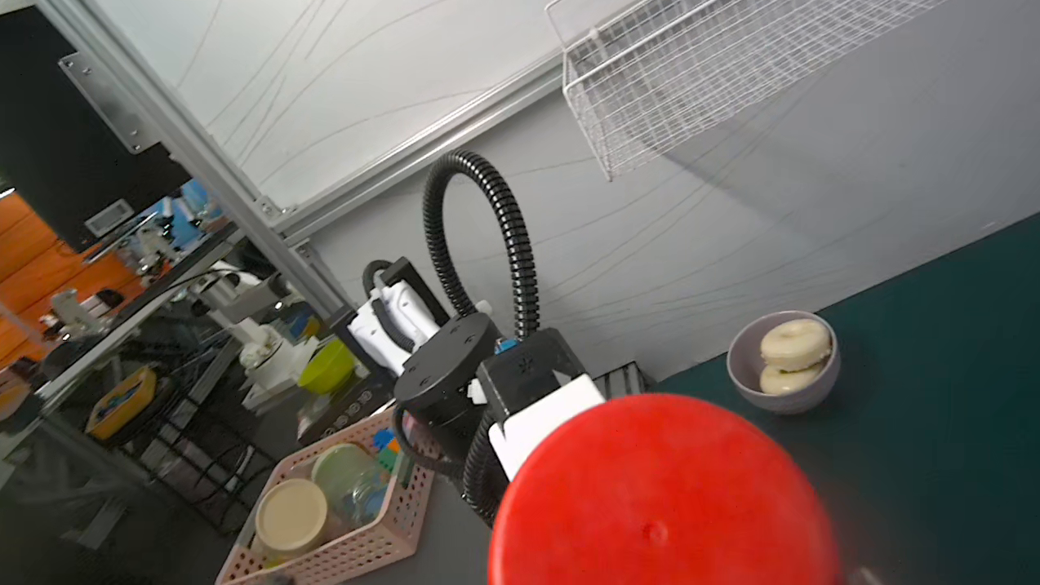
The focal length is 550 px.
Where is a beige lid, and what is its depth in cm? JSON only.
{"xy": [293, 507], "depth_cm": 69.9}
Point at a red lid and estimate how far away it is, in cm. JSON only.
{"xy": [663, 579], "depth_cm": 9.8}
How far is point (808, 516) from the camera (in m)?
0.102
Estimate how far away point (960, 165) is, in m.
0.653
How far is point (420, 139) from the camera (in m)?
0.607
